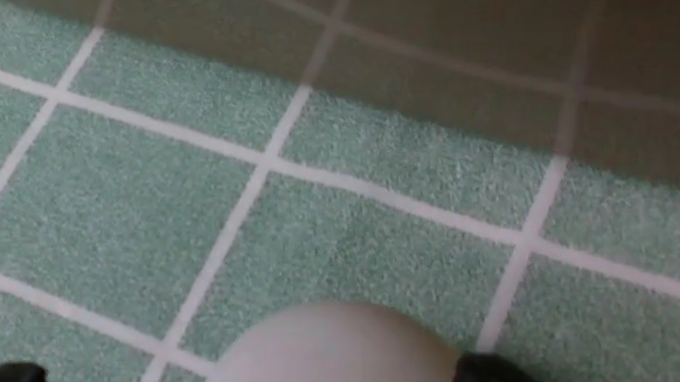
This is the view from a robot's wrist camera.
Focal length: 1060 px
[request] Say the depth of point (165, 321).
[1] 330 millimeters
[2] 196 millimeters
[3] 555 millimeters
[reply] [2] 196 millimeters
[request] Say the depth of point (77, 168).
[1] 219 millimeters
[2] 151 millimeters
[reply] [1] 219 millimeters
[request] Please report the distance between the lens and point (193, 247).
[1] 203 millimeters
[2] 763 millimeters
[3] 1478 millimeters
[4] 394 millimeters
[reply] [1] 203 millimeters
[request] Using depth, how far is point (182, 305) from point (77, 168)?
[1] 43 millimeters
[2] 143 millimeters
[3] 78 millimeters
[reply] [1] 43 millimeters
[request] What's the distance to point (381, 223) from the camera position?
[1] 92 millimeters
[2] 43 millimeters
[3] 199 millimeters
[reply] [3] 199 millimeters
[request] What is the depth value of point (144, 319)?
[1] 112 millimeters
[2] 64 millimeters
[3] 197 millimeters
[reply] [3] 197 millimeters
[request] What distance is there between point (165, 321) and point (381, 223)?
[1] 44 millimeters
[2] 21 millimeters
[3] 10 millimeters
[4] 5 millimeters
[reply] [1] 44 millimeters
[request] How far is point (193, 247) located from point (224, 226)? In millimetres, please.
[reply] 7 millimeters
